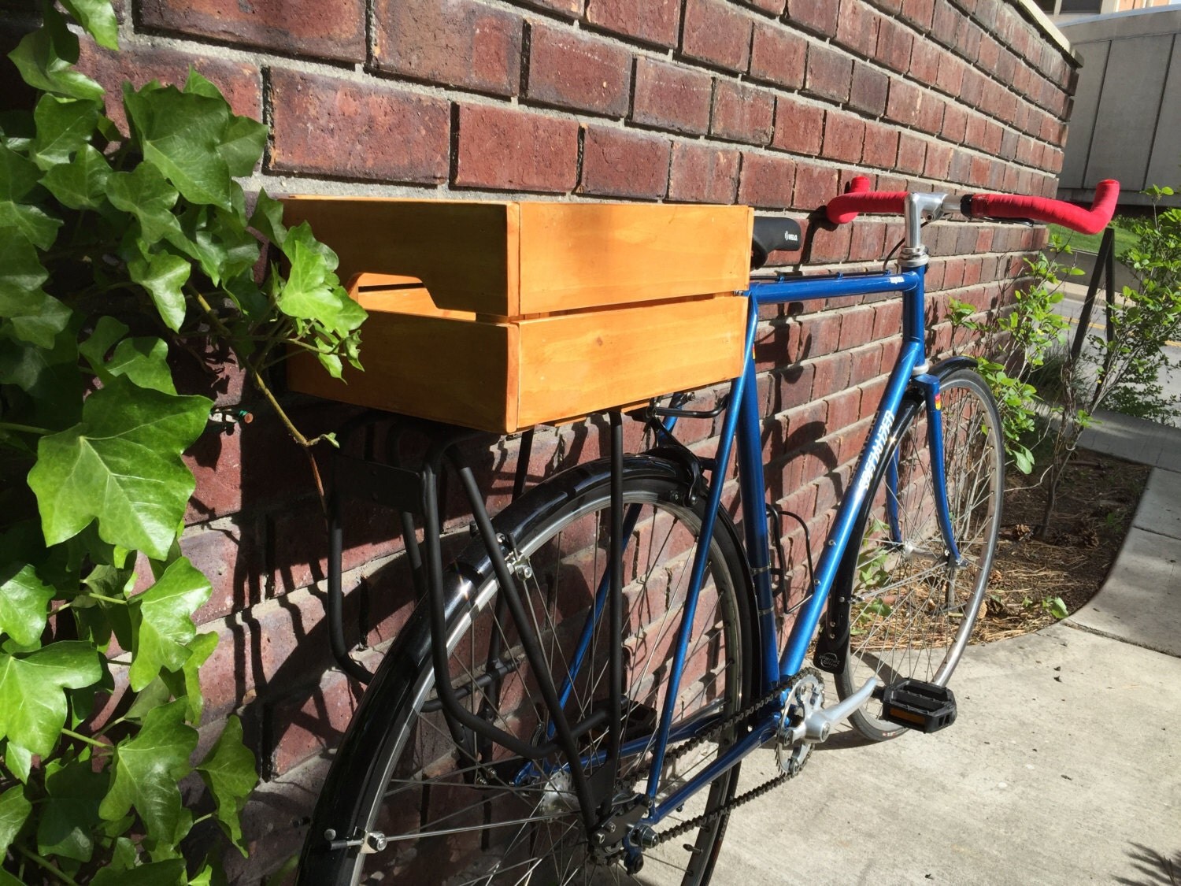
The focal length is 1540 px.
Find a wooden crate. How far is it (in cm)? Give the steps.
Location: (529, 304)
Edges: (292, 361), (745, 300)
Size in the image = sqrt((745 - 292)^2 + (361 - 300)^2) = 457 px
True size ≈ 41.5 cm
Depth = focal length * true size / size in the image = 1540 * 41.5 / 457 = 139.8 cm
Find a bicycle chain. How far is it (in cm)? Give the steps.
Location: (750, 793)
Edges: (658, 845), (807, 668)
Size in the image = sqrt((807 - 658)^2 + (845 - 668)^2) = 231 px
True size ≈ 27.8 cm
Depth = focal length * true size / size in the image = 1540 * 27.8 / 231 = 185.3 cm
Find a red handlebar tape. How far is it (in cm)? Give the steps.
Location: (986, 205)
Edges: (828, 203), (1114, 210)
Size in the image = sqrt((1114 - 828)^2 + (210 - 203)^2) = 286 px
True size ≈ 38.9 cm
Depth = focal length * true size / size in the image = 1540 * 38.9 / 286 = 209.5 cm
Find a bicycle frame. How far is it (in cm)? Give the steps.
Location: (751, 498)
Edges: (652, 824), (883, 276)
Size in the image = sqrt((883 - 652)^2 + (824 - 276)^2) = 595 px
True size ≈ 75.6 cm
Depth = focal length * true size / size in the image = 1540 * 75.6 / 595 = 195.7 cm
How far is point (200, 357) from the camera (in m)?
1.420
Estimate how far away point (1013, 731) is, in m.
2.459
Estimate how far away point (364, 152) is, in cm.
152.1
